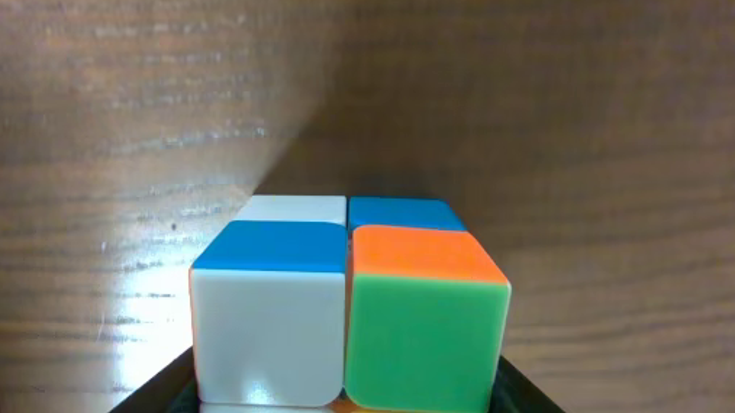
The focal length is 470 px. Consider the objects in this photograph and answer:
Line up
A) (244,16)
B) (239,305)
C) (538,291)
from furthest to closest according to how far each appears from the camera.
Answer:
(538,291) → (244,16) → (239,305)

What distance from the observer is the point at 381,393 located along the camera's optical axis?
0.077 meters

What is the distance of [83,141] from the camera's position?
0.115 m

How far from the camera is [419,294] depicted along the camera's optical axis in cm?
7.3

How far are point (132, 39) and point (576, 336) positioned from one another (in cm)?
13.9

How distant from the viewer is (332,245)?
8.3cm

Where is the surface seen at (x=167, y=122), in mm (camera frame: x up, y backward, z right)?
(21, -114, -50)

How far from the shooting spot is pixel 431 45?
0.112m

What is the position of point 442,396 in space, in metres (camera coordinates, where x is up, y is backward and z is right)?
(-0.031, -0.077, 0.012)

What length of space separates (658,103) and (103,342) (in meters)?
0.160

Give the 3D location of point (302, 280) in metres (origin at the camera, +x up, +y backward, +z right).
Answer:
(-0.011, -0.071, -0.010)

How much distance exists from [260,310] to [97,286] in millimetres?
79

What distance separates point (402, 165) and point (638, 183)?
0.196ft

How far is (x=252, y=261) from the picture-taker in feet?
0.242

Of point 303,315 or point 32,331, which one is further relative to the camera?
point 32,331

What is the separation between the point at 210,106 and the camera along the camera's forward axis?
0.114 m

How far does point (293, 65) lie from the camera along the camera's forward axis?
4.40 inches

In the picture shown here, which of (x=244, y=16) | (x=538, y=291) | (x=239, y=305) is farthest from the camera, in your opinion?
(x=538, y=291)

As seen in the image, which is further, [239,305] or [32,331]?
[32,331]

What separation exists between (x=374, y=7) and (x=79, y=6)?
0.070 m

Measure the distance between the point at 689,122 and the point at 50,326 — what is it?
17.8 cm

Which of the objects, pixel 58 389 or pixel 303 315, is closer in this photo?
pixel 303 315

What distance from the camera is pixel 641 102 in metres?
0.117
